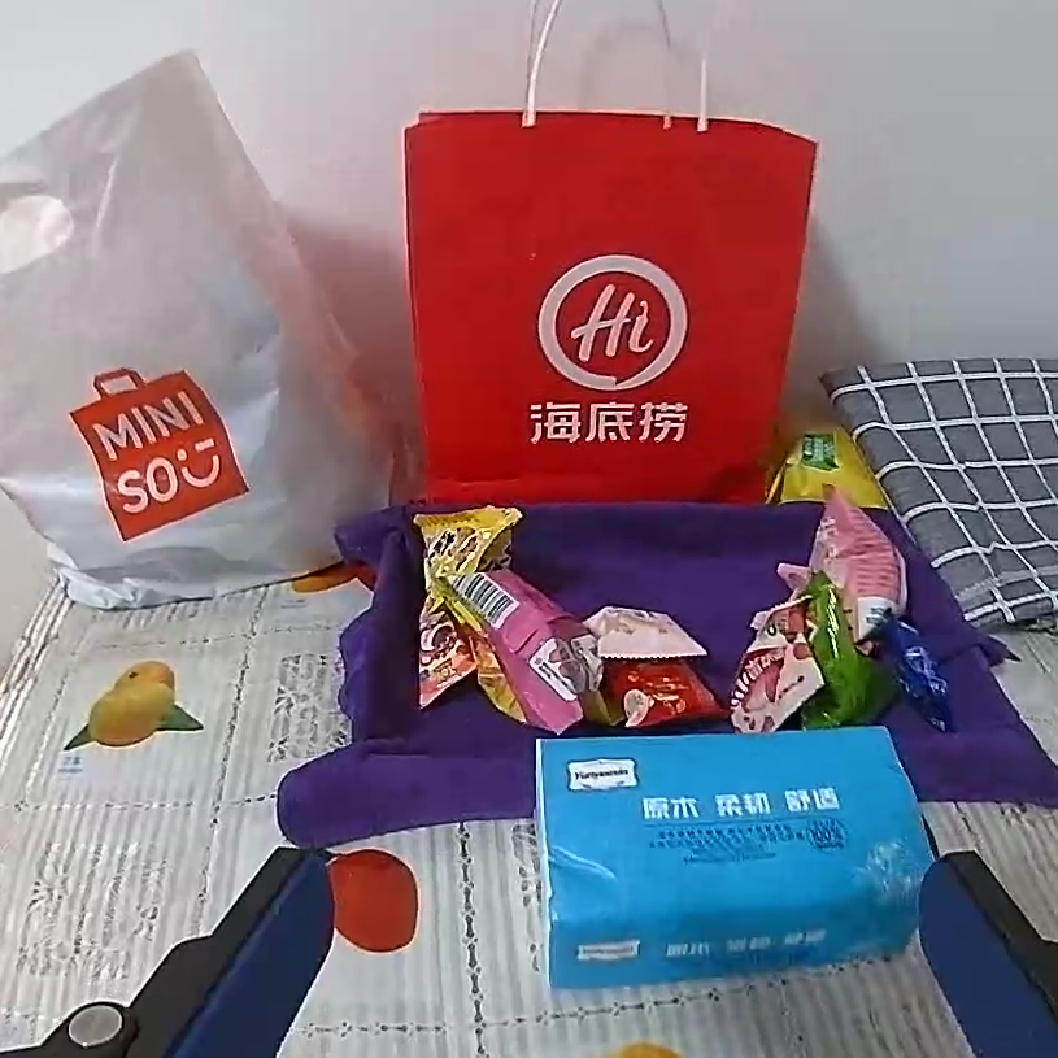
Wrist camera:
Query: What's the actual width across the blue tissue pack?
A. 0.177 meters
B. 0.097 meters
C. 0.322 meters
D. 0.586 meters
Result: B
Query: Checking: how far is the purple towel @ (456, 761) from the white plastic shopping bag @ (153, 374)?
A. 0.117 meters
B. 0.174 meters
C. 0.259 meters
Result: C
Query: Estimate how far from the lens the yellow packet @ (823, 456) is.
A. 0.304 meters
B. 0.540 meters
Result: B
